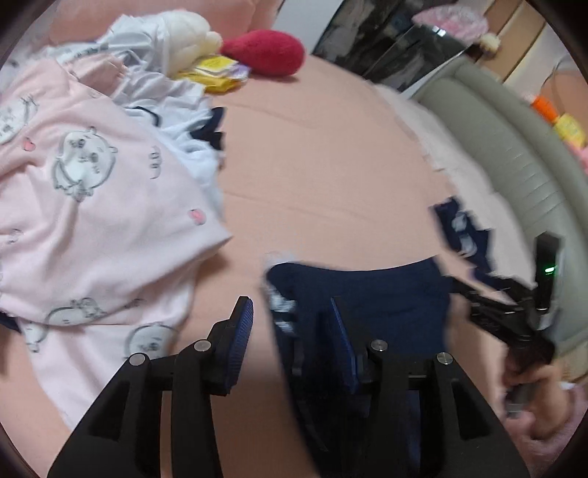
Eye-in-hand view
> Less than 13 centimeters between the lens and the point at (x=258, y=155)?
no
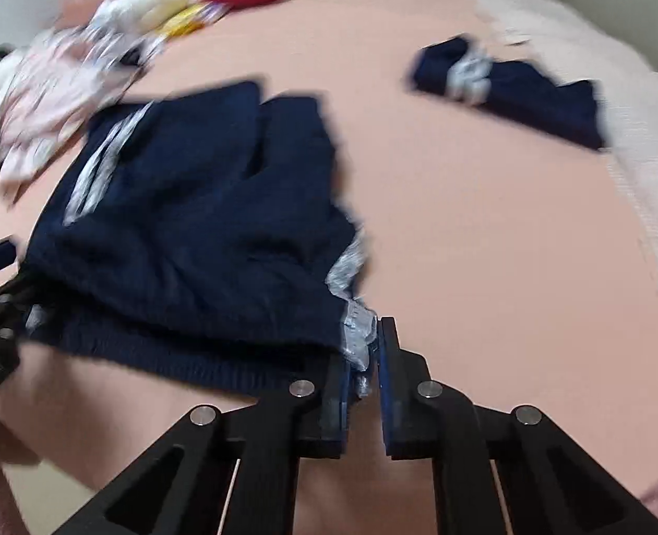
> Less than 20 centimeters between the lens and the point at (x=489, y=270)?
yes
